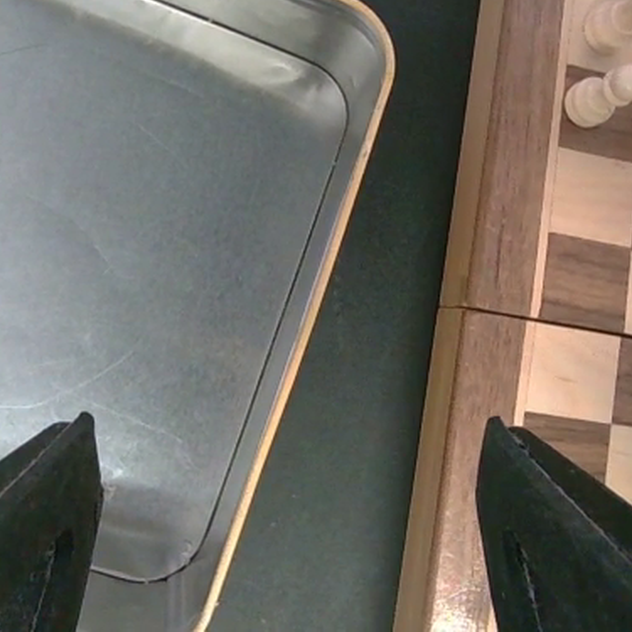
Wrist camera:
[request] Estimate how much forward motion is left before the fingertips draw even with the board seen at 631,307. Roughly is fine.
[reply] approximately 116 mm
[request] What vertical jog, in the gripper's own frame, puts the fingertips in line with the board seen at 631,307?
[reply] down 46 mm
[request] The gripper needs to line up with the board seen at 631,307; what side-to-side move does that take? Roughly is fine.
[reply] right 112 mm
